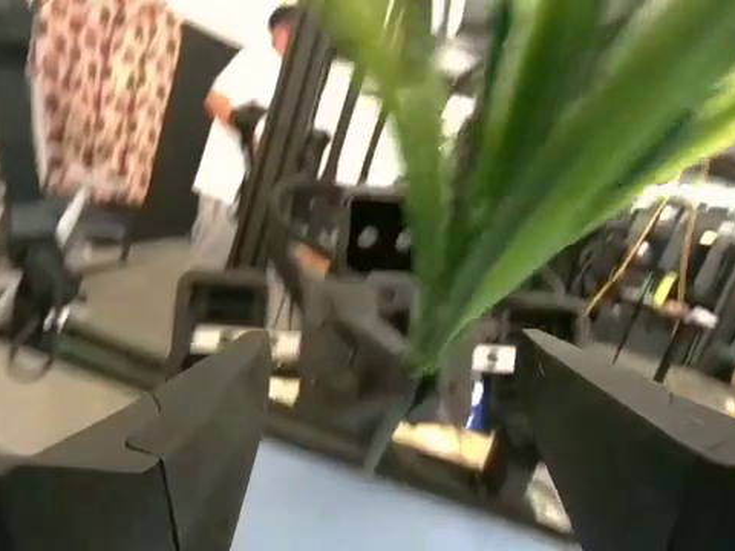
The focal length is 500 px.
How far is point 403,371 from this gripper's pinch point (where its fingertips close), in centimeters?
4.6

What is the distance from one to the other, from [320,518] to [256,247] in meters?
0.281

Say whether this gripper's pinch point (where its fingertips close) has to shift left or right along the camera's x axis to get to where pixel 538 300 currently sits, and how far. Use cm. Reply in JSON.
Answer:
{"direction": "right", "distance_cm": 7.3}

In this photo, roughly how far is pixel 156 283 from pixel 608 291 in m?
3.290

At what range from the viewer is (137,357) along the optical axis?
26.09 inches

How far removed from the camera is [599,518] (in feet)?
0.264

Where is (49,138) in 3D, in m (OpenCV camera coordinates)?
(-1.791, -0.773, 2.739)

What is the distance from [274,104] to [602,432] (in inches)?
18.09

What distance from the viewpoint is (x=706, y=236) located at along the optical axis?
12.229ft

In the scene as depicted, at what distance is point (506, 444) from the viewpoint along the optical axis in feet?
1.889

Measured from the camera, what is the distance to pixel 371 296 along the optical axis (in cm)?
21.6

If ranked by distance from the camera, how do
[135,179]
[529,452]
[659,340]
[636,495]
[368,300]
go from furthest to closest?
[659,340], [135,179], [529,452], [368,300], [636,495]

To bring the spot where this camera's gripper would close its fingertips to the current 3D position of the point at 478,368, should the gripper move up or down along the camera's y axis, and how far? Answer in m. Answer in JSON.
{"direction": "down", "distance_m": 0.025}

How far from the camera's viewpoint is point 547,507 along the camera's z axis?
0.585 meters

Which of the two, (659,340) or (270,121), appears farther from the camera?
(659,340)

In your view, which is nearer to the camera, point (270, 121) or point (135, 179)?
point (270, 121)

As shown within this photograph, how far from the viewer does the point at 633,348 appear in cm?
388.9

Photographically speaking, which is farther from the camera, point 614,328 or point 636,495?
point 614,328

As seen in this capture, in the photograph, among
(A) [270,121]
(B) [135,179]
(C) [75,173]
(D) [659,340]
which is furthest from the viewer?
(D) [659,340]

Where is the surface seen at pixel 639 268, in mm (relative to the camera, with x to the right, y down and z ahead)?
(2075, -54, 3809)

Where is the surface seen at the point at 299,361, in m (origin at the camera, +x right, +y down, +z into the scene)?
(-0.029, 0.036, 0.209)

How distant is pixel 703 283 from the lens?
3791 millimetres

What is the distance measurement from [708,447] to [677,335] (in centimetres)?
441.8

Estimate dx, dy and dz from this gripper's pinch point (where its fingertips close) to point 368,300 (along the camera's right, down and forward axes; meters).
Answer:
(-0.008, -0.007, 0.103)

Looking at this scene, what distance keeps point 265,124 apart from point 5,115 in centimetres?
28.4

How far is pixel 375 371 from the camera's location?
17.2cm

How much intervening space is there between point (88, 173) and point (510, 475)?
319.8cm
